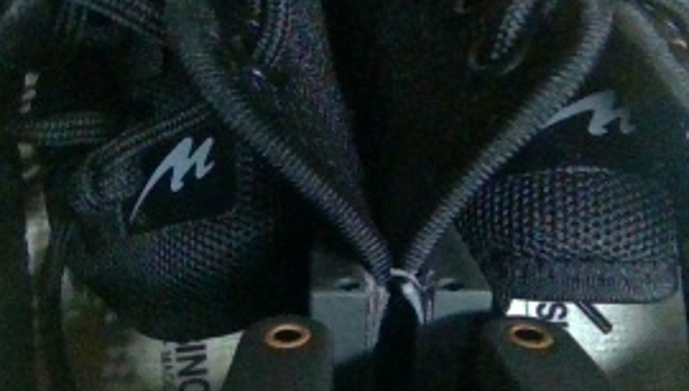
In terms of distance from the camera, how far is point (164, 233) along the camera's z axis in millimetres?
90

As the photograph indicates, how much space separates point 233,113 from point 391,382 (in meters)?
0.047

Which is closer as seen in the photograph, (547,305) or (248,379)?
(248,379)

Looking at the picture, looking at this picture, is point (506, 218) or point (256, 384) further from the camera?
point (506, 218)

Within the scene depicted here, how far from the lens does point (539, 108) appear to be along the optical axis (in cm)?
7.9

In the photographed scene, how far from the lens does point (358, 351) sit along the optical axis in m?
0.079

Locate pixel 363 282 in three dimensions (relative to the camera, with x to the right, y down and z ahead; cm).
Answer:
(0.3, 1.3, 8.0)

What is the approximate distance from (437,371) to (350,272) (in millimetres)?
19

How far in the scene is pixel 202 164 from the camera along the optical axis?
90 mm

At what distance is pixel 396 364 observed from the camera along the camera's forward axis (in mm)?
84

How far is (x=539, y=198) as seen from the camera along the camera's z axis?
9.1 cm

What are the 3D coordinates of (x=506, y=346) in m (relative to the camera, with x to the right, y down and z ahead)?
(0.021, 0.020, 0.072)

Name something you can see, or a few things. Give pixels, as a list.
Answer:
- black shoes [384, 180]

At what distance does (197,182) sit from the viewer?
90 mm

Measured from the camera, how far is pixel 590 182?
0.092m

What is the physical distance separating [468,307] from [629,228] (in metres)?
0.032

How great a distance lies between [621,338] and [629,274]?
11mm
